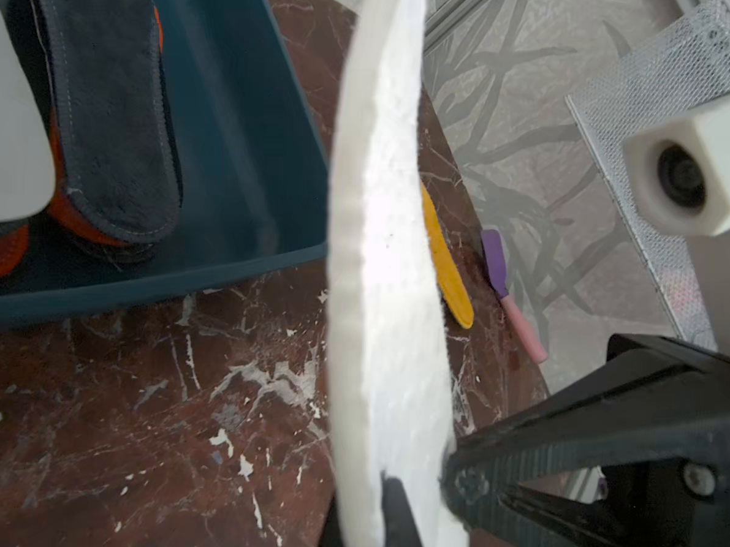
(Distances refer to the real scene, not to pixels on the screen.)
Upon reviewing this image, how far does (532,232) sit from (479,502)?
63.9cm

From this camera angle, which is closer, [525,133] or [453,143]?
[525,133]

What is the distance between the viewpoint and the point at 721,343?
13.3 centimetres

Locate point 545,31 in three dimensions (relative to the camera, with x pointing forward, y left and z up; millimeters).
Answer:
(648, -292, 366)

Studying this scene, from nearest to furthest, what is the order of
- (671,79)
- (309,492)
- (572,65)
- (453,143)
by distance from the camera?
1. (309,492)
2. (671,79)
3. (572,65)
4. (453,143)

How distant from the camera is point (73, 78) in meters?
0.225

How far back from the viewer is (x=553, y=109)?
651mm

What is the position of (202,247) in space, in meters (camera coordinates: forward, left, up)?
(0.290, 0.112, 0.017)

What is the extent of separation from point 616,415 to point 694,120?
7.5 centimetres

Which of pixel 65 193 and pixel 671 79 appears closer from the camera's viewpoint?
pixel 65 193

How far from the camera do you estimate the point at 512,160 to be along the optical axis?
699 mm

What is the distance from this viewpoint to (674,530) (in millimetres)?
109

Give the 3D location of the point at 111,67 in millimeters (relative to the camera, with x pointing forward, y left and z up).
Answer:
(245, 148, 113)

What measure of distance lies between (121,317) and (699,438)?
0.262 meters

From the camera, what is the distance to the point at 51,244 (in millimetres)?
224

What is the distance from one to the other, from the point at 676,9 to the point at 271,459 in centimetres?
71.6

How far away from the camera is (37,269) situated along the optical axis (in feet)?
0.708

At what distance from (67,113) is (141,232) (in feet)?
0.218

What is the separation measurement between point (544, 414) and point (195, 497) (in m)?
0.201

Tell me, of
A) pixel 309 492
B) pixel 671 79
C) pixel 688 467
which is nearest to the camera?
pixel 688 467

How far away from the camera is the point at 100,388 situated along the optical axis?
0.221 m

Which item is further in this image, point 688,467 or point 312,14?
point 312,14

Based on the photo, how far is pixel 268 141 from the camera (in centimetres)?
33.1
